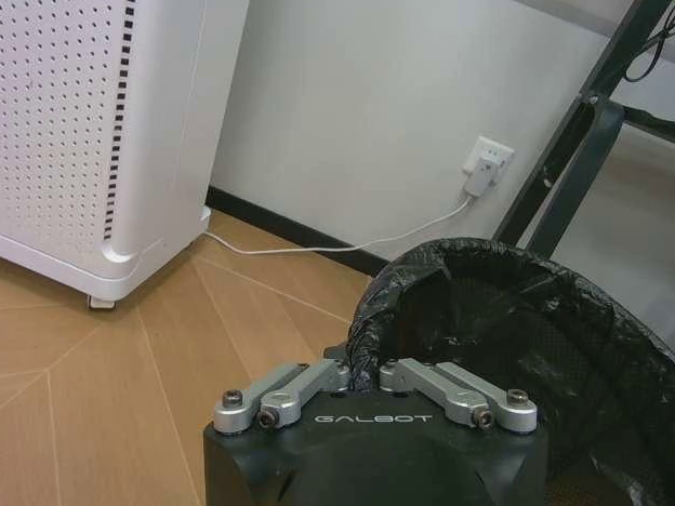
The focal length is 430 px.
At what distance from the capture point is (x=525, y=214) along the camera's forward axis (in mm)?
859

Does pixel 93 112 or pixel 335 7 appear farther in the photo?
pixel 335 7

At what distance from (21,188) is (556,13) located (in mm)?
980

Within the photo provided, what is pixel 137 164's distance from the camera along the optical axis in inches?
23.06

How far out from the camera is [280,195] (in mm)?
1104

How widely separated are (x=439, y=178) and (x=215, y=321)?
593 mm

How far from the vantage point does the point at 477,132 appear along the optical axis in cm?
94.4

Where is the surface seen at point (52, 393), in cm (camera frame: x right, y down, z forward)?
(-39.0, 19.2, 57.8)

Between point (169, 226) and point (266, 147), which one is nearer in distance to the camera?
point (169, 226)

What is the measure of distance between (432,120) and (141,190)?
2.081ft

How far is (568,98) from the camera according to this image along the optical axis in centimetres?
88.0

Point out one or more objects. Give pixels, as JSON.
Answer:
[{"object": "white cable", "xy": [316, 250]}]

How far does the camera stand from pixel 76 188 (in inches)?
23.28

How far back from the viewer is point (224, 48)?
27.08 inches

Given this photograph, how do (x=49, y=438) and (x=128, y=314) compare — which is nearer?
(x=49, y=438)

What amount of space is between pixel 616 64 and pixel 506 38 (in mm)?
223

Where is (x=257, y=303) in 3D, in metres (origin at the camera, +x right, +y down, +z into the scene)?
(-0.165, 0.105, 0.889)

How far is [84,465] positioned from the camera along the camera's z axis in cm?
51.6
